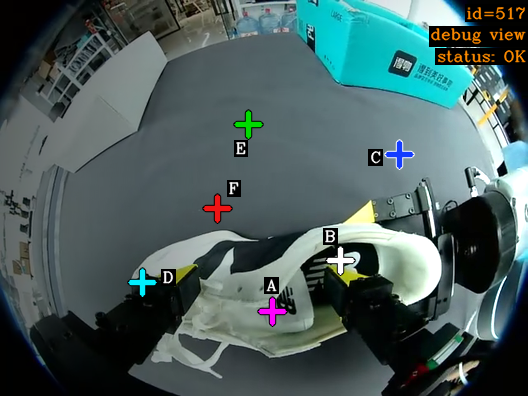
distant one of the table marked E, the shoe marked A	table
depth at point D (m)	0.062
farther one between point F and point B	point F
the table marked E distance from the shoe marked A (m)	0.227
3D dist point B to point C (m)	0.187
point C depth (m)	0.191
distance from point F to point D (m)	0.146
